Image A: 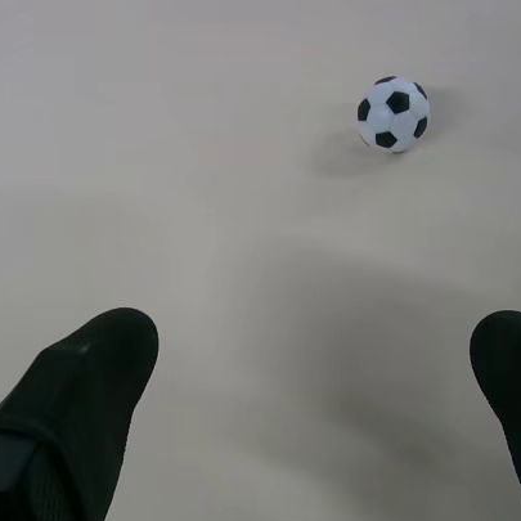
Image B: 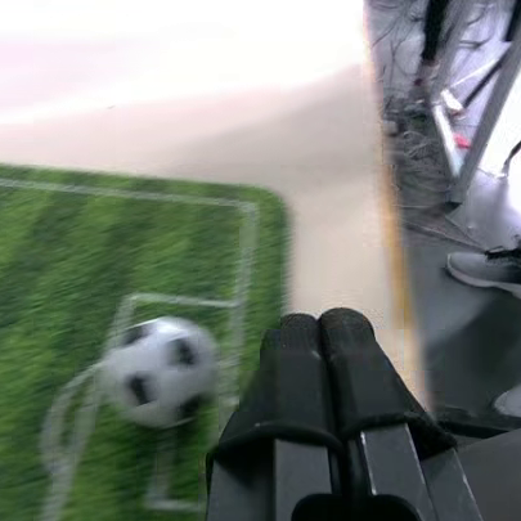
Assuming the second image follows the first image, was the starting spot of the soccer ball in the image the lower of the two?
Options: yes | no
no
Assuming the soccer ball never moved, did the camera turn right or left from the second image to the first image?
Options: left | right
left
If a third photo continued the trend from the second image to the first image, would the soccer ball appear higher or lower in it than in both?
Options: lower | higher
higher
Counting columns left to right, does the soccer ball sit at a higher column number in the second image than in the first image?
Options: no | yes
no
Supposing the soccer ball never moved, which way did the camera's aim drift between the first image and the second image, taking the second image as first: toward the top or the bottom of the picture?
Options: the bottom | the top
the bottom
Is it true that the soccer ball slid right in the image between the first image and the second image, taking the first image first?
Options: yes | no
no
